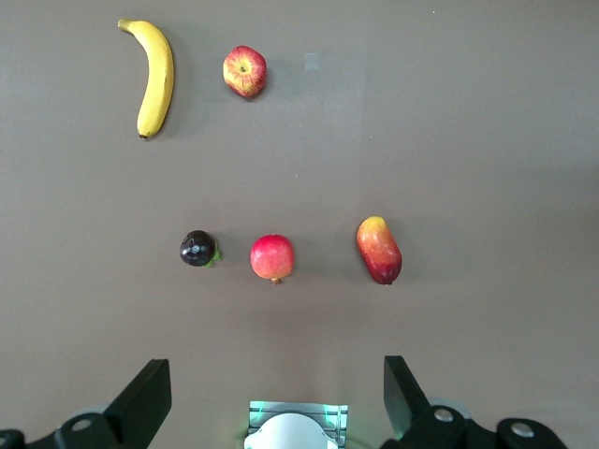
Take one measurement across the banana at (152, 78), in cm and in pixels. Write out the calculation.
Physical size ≈ 16.4 cm
Edges: (141, 21), (161, 125)
Size in the image = √((161 - 141)² + (125 - 21)²) = 106 px
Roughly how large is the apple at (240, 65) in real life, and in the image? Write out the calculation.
Physical size ≈ 7.0 cm
Edges: (229, 54), (262, 88)
Size in the image = √((262 - 229)² + (88 - 54)²) = 47 px
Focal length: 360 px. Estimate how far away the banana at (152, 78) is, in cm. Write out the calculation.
Distance = focal length · physical size / size in the image = 360 · 16.4 / 106 = 55.7 cm
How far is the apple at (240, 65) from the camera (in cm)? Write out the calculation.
Distance = focal length · physical size / size in the image = 360 · 7.0 / 47 = 53.6 cm
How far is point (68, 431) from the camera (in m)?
0.100
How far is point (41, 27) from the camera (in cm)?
59.8
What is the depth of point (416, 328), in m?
0.689
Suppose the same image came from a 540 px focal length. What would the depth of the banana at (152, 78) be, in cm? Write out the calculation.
Distance = focal length · physical size / size in the image = 540 · 16.4 / 106 = 83.5 cm
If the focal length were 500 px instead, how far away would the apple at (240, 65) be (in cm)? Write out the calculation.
Distance = focal length · physical size / size in the image = 500 · 7.0 / 47 = 74.5 cm
